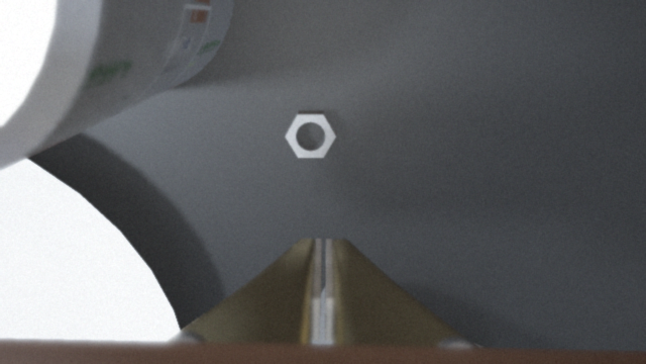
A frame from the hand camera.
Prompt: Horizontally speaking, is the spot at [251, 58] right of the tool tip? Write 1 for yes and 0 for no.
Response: 0

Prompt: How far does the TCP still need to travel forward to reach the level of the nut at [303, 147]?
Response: Approximately 2.3 inches.

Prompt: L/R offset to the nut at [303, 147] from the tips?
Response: My estimate is 0.3 inches left.

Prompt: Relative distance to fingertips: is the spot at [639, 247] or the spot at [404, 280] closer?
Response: It's the spot at [404, 280] that's closer.

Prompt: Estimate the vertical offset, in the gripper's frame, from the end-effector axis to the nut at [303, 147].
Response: That's 0.6 inches up, gripper frame.

